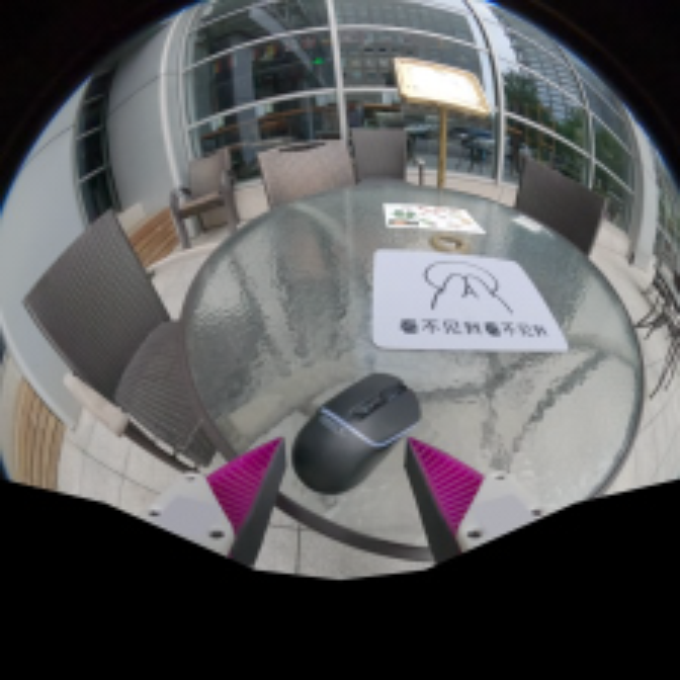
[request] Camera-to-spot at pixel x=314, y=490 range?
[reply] 17.8 cm
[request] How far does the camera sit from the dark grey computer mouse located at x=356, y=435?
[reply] 17.9 cm
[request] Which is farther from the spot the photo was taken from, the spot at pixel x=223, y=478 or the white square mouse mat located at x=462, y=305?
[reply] the white square mouse mat located at x=462, y=305
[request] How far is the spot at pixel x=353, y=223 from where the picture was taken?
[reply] 51.3 cm
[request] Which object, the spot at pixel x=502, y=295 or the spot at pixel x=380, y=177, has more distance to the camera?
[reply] the spot at pixel x=380, y=177
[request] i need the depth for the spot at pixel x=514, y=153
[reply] 202.9 cm
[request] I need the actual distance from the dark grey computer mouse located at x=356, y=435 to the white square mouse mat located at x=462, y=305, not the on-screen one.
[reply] 22.8 cm
